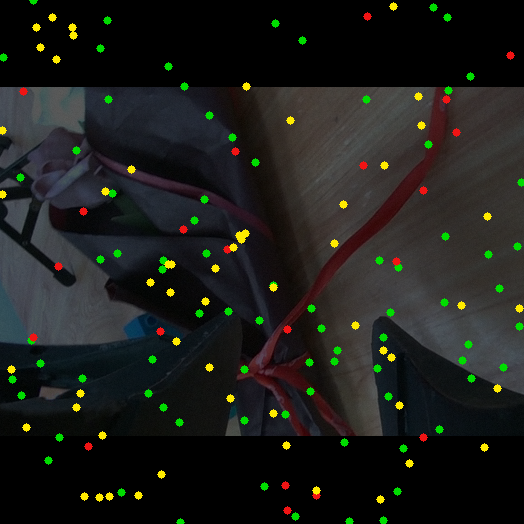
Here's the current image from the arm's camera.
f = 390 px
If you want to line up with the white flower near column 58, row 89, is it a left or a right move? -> left
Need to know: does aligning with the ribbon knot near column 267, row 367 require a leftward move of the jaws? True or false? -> True.
